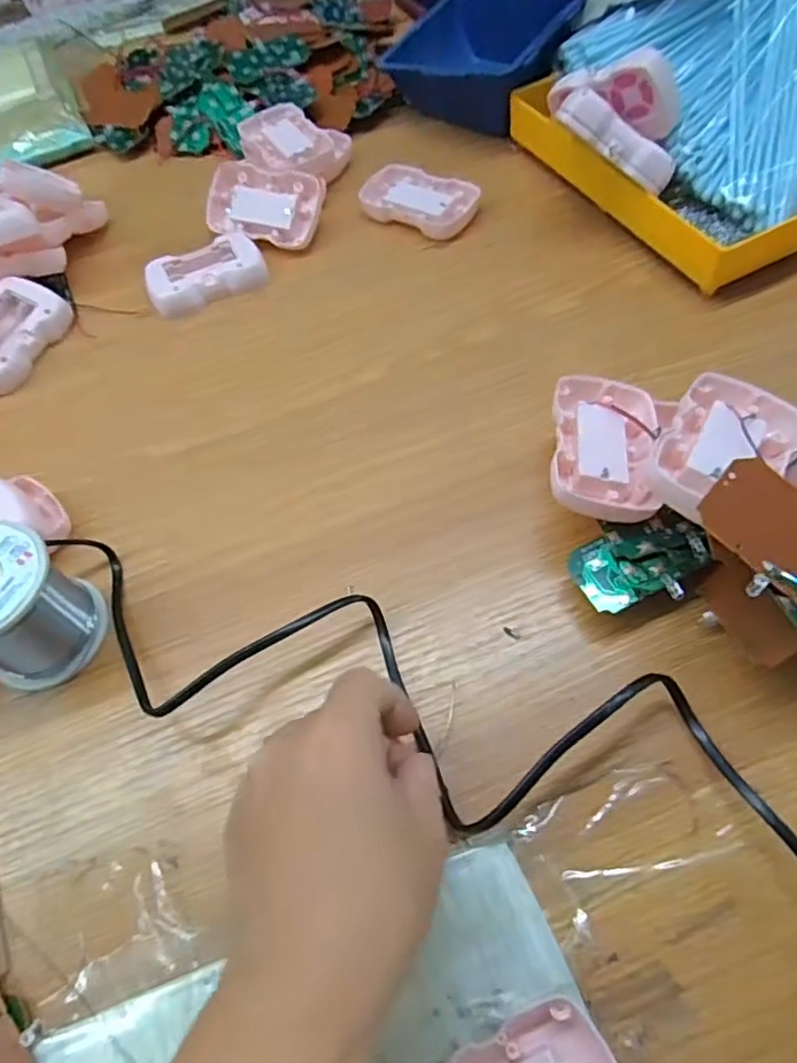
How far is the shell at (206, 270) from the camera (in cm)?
47.8
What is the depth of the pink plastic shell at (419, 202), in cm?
50.0
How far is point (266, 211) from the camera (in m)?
0.489
